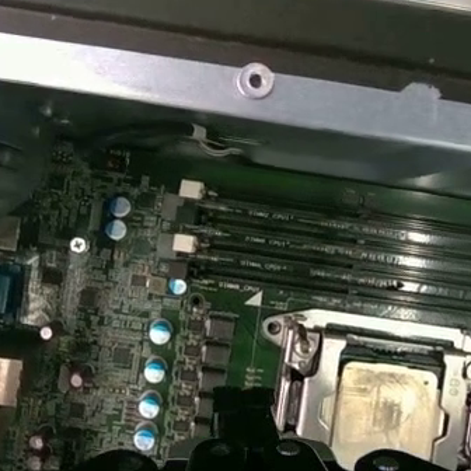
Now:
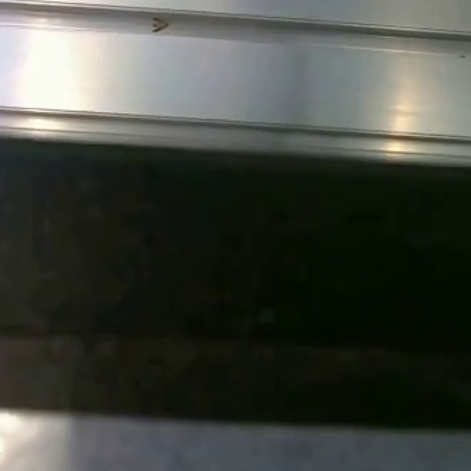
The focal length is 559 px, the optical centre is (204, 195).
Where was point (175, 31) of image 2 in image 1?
hidden
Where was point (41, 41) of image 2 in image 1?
hidden
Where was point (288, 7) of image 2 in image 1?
out of view
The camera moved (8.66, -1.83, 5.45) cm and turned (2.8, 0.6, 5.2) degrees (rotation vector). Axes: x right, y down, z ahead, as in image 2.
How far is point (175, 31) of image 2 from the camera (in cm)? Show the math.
Same point in image 1: hidden, so can't triangulate
Estimated depth ≈ 20.6 cm
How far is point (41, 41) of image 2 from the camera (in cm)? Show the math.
Same point in image 1: hidden, so can't triangulate
Estimated depth ≈ 20.2 cm
